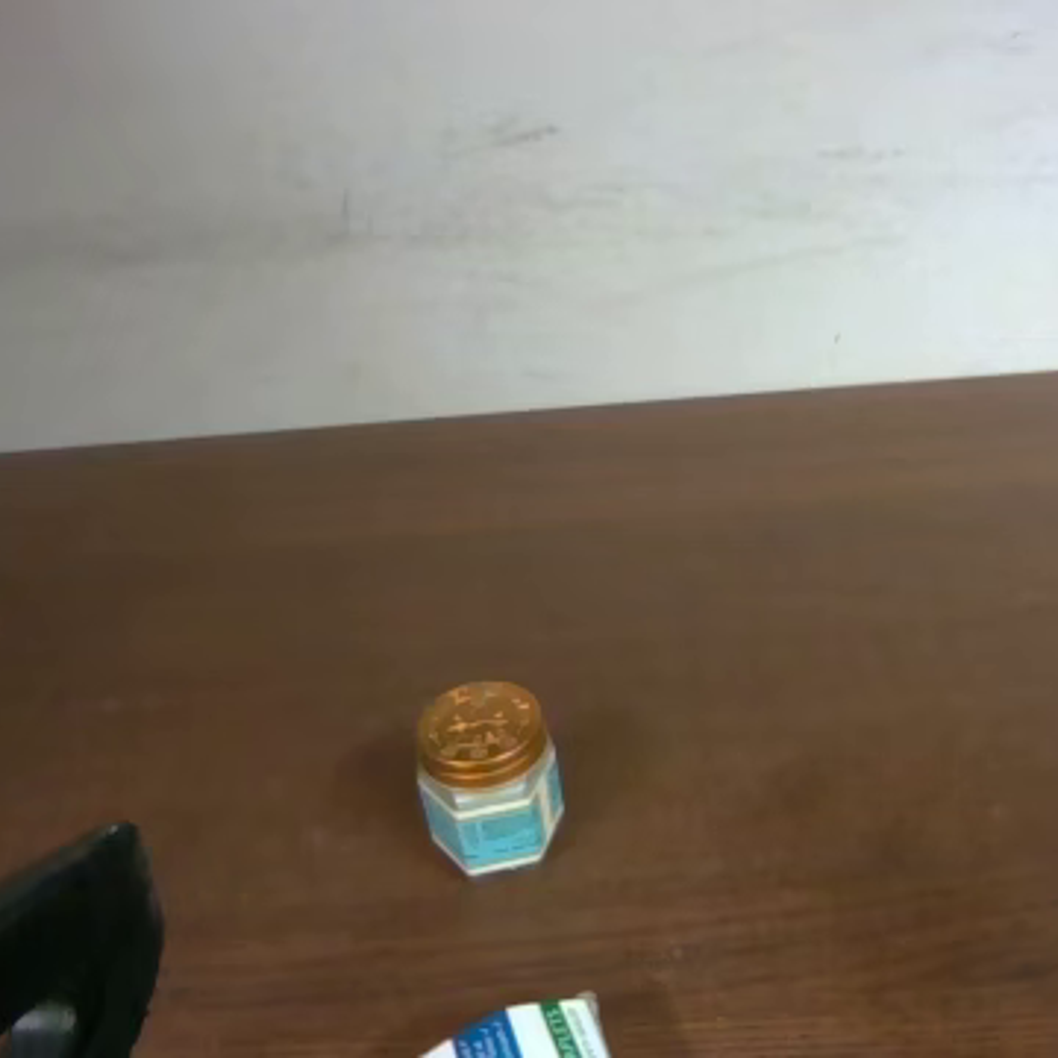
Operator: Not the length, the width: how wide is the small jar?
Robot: approx. 4.2 centimetres
